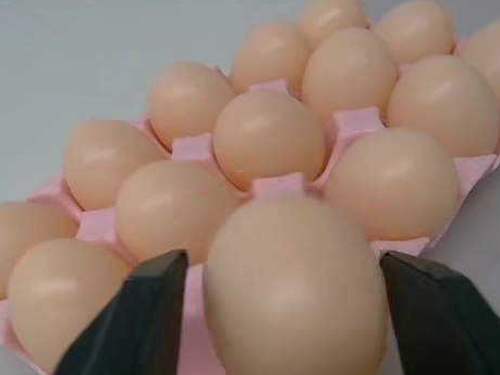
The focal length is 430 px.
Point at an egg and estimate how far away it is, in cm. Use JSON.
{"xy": [295, 303], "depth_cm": 8.3}
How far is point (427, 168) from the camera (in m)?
0.13
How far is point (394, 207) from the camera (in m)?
0.12
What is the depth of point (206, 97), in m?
0.18
